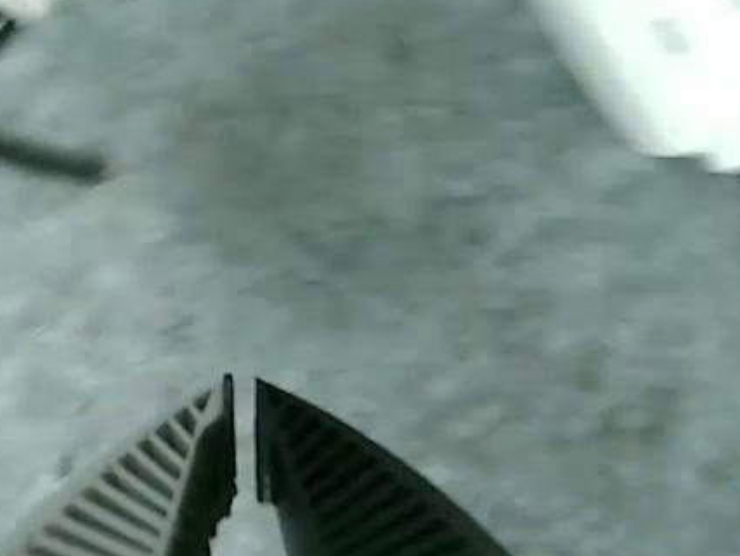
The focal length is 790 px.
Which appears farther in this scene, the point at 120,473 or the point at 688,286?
the point at 688,286

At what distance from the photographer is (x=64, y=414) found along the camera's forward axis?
0.439ft

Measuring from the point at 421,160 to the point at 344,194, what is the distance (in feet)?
0.045

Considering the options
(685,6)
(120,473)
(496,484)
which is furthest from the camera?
(496,484)

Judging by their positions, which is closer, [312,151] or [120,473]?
[120,473]

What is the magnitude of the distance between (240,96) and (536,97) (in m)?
0.047

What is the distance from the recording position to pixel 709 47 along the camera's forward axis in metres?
0.119

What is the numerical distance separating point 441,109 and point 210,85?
37mm

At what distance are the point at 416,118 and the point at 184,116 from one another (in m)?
0.037

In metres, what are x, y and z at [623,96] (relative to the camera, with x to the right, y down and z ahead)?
(0.038, -0.028, 0.123)

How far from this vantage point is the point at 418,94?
0.408ft

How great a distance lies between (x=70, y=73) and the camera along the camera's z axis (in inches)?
4.78

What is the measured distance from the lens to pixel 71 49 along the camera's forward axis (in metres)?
0.120

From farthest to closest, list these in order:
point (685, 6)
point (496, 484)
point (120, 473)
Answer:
point (496, 484)
point (685, 6)
point (120, 473)

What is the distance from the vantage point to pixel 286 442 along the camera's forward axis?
0.103 metres

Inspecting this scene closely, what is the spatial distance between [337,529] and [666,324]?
0.073m

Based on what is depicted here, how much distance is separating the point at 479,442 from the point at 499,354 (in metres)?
0.016

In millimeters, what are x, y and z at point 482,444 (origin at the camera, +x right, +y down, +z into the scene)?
(19, 28, 137)

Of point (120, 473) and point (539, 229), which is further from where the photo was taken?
point (539, 229)

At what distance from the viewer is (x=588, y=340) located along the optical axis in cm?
13.5

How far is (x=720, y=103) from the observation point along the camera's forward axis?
0.121 metres

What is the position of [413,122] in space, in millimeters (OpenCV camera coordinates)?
(7, -25, 126)

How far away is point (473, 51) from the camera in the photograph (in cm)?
12.3
